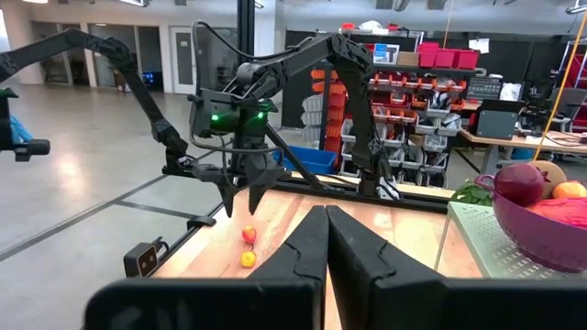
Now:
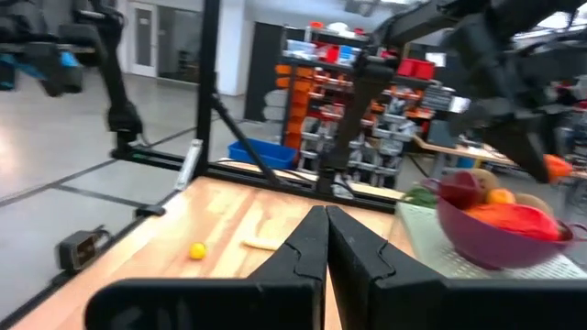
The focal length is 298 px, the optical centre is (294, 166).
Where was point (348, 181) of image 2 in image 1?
[393, 182]
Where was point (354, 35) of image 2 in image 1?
[388, 31]
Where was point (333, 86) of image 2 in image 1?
[370, 86]
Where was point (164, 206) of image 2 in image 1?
[213, 217]
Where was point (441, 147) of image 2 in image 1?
[493, 139]
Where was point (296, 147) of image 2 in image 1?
[336, 150]
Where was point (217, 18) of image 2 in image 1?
[251, 33]
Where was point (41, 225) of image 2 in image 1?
[108, 238]
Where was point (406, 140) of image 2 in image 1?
[452, 135]
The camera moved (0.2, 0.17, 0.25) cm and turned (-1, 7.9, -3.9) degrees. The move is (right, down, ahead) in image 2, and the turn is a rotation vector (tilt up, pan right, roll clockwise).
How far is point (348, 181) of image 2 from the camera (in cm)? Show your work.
Match in image 1: (393, 182)
Lens distortion: small
With the camera's turn undone = (393, 182) rotated by (1, -7.9, 3.9) degrees = (348, 181)
Shift in x = 348 - 348 = 0 px, too small to triangulate
Depth by eye ~ 94.7 cm
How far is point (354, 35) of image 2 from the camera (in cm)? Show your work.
Match in image 1: (388, 31)
Lens distortion: small
With the camera's turn undone = (388, 31) rotated by (1, -7.9, 3.9) degrees = (354, 35)
Shift in x = 354 - 354 = 0 px, too small to triangulate
Depth by eye ~ 351.7 cm
